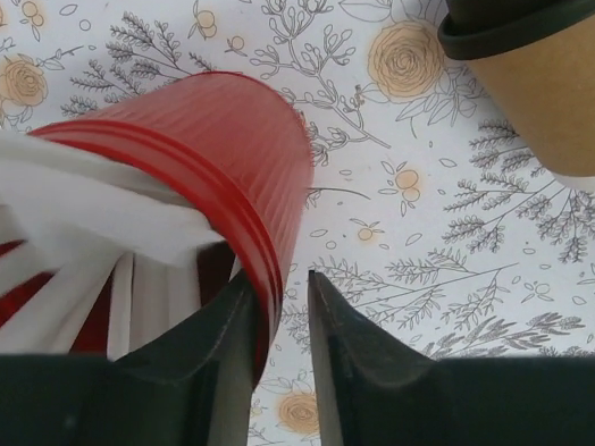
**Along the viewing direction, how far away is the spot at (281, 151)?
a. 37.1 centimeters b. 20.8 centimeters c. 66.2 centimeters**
b

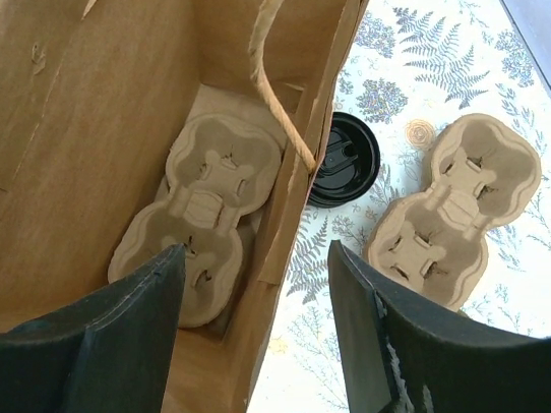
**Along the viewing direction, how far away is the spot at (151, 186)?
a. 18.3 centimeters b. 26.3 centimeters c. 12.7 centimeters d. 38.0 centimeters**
d

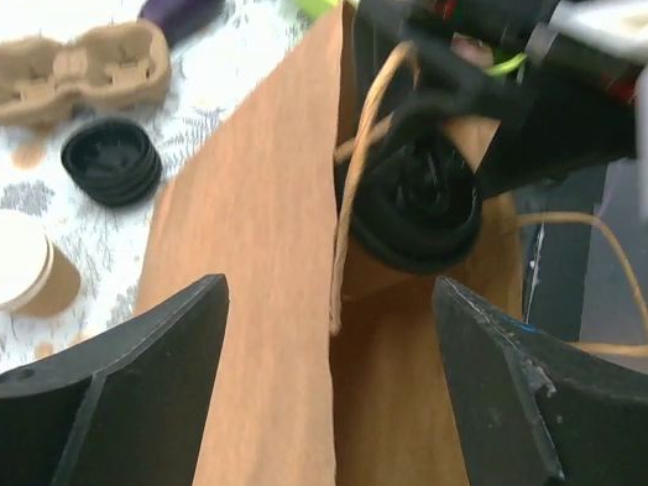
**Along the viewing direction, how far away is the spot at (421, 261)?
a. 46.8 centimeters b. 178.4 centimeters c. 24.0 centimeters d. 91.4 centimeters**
c

